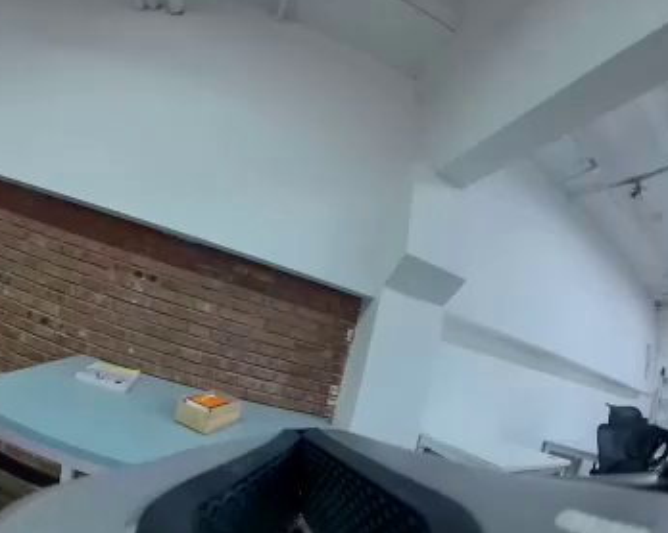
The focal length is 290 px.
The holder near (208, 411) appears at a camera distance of 0.73m.
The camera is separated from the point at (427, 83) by 1.93m.
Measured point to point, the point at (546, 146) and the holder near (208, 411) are 3.22m apart.
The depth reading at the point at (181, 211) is 1.19m.
